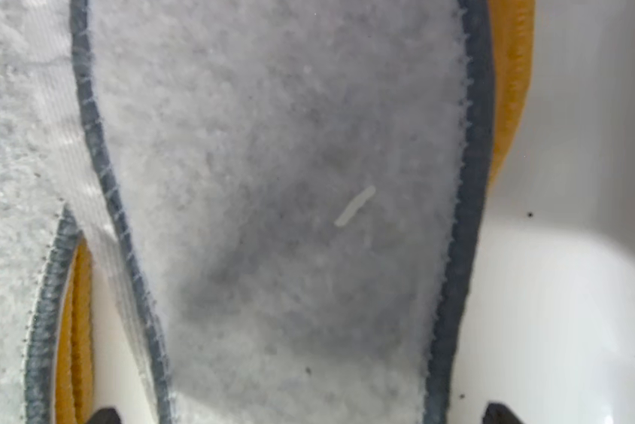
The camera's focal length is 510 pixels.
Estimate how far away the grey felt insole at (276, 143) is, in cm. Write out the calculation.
Actual size ≈ 8.0 cm
Edge pixels: (86, 143), (489, 143)
Size in pixels = 489 − 86 = 403 px
Distance from the camera = focal length × actual size / size in pixels = 510 × 8.0 / 403 = 10.1 cm
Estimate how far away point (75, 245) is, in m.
0.125
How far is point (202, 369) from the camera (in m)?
0.105
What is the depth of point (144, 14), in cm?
10.0
